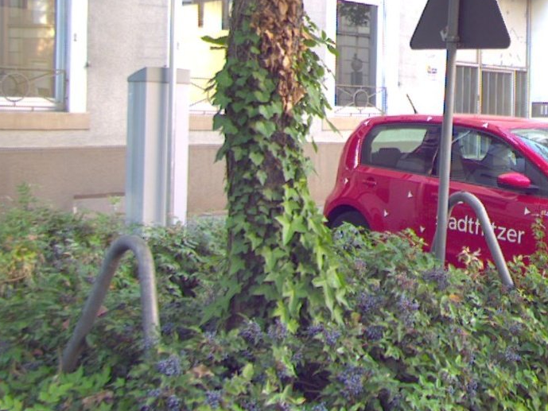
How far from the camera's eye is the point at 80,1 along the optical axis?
889 centimetres

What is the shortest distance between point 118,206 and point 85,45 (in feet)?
11.1

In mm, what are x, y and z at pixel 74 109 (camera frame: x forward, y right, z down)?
(8951, -2097, -1014)

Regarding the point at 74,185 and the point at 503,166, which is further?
the point at 74,185

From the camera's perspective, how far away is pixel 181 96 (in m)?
36.1

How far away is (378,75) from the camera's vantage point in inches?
458

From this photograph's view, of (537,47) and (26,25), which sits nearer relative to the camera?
(26,25)

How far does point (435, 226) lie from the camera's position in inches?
250

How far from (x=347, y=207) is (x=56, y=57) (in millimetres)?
3675

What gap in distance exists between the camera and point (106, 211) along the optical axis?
604cm

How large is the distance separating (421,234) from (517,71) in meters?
9.28

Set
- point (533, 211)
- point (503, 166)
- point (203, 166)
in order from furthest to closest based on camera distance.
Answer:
point (203, 166)
point (503, 166)
point (533, 211)

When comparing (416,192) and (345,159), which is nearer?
(416,192)

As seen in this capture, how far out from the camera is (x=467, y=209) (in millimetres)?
6059

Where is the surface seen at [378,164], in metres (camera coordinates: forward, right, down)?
(6.89, 0.92, -0.34)

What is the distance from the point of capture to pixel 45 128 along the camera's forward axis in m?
8.84

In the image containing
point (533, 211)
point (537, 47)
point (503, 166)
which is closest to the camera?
point (533, 211)

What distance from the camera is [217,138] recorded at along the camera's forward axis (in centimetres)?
1003

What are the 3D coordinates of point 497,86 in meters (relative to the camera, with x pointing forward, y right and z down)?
(15.26, 4.47, -2.28)

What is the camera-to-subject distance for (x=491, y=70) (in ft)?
46.0

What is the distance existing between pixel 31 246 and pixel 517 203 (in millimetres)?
3307

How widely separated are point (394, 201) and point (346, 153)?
762 millimetres

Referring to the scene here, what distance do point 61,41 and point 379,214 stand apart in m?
4.30
